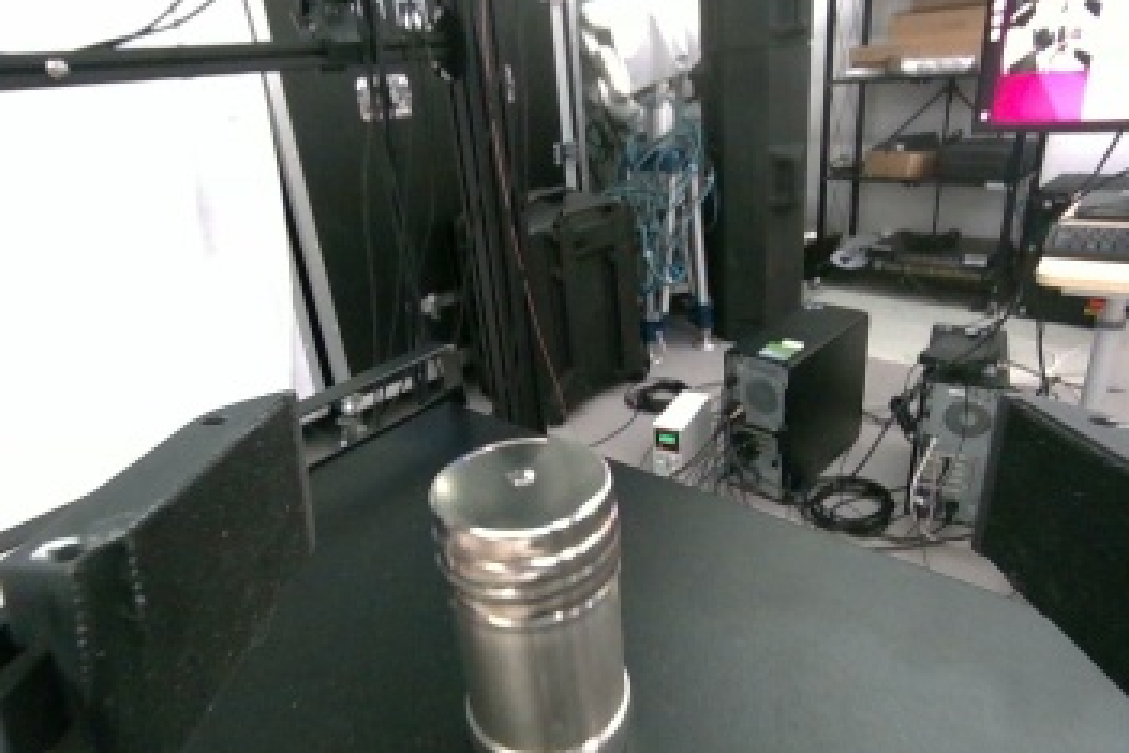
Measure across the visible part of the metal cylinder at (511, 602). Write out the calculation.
Physical size ≈ 3.6 cm
Endpoints: (452, 607), (619, 595)
Size in pixels = √((619 − 452)² + (607 − 595)²) = 167 px
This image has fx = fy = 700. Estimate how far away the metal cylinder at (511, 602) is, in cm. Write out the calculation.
Depth = focal length × physical size / size in pixels = 700 × 3.6 / 167 = 15.1 cm
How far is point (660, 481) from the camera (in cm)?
28.9
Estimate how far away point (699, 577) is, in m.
0.233
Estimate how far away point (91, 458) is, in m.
1.462
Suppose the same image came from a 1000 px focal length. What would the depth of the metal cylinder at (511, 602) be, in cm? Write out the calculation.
Depth = focal length × physical size / size in pixels = 1000 × 3.6 / 167 = 21.6 cm
